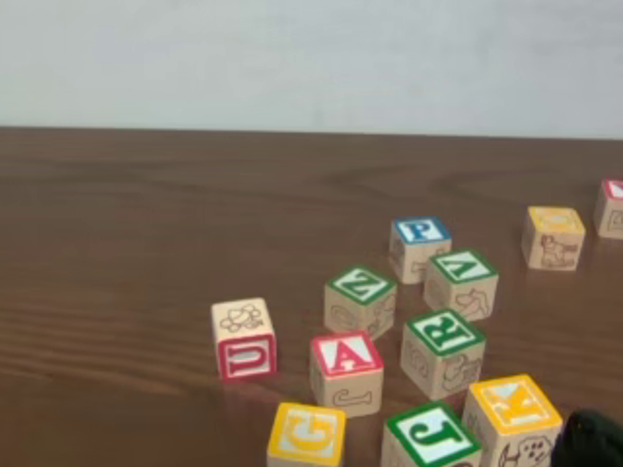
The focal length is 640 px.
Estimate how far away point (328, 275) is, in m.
0.41
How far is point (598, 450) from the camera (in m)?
0.09
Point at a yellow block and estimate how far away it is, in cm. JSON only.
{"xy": [306, 436], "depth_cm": 26.6}
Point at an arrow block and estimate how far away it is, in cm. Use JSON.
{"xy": [345, 360], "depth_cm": 30.4}
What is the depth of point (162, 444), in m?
0.30
